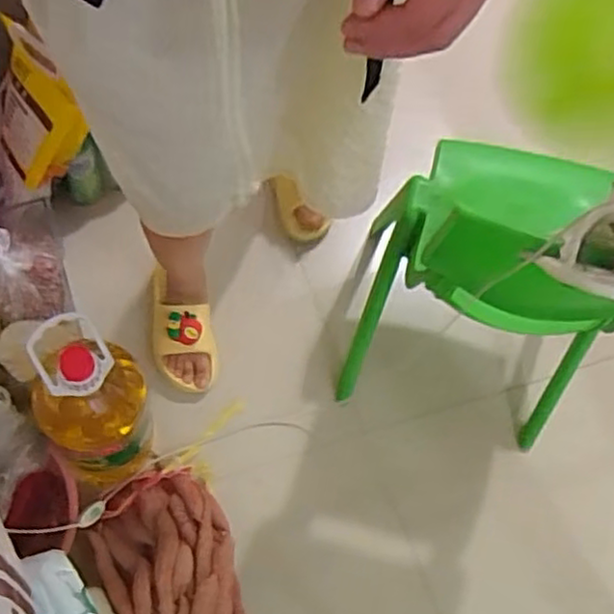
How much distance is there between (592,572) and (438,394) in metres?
0.372

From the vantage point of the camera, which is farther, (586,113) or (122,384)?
(586,113)

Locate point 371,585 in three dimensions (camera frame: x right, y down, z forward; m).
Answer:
(0.104, 0.451, 1.094)

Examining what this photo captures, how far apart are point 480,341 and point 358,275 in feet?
0.805

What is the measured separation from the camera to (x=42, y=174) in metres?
1.121

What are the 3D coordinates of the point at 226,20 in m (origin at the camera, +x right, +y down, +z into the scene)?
(-0.041, -0.128, 0.346)

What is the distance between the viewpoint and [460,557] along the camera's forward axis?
3.732 ft

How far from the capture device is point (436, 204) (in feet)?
3.521

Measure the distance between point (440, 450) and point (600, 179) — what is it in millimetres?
453

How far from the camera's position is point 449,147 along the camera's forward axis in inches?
43.18

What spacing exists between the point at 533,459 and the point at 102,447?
74.2 cm

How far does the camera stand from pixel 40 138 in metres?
1.088

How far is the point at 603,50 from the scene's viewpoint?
1.857 metres

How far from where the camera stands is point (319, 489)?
1.145m

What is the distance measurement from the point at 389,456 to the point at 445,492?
0.349 ft

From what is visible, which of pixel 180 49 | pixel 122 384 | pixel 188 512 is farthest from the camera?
pixel 188 512

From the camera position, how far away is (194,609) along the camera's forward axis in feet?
3.093

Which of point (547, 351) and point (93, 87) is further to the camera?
point (547, 351)

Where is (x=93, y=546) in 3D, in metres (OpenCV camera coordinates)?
(-0.318, 0.357, 0.953)

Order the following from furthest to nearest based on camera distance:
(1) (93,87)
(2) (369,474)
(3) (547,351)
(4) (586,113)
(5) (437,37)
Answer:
(4) (586,113) > (3) (547,351) > (2) (369,474) > (1) (93,87) > (5) (437,37)

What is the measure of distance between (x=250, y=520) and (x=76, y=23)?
2.540 feet

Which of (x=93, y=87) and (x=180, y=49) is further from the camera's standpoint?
(x=93, y=87)

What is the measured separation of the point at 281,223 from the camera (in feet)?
4.320
